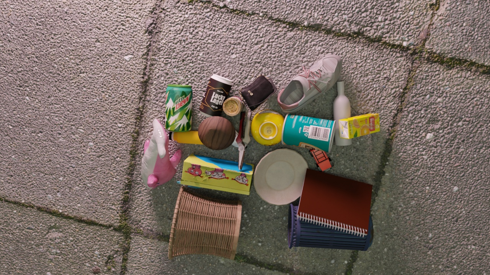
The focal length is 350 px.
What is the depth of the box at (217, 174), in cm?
112.4
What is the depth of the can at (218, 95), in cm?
110.3
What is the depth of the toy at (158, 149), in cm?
112.9
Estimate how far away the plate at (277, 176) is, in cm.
113.9
